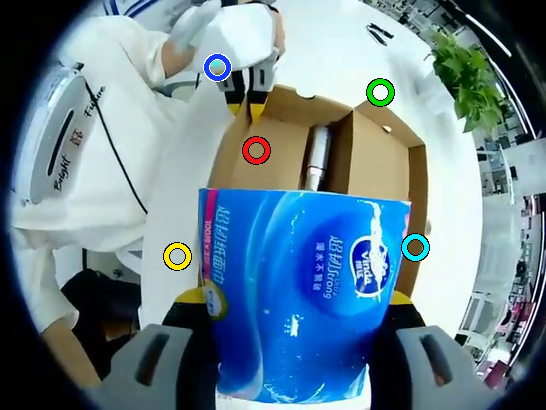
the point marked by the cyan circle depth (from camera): 239 millimeters
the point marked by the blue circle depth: 106 millimeters
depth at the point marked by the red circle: 283 millimeters
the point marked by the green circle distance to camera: 371 millimeters
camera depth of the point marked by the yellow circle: 245 millimeters
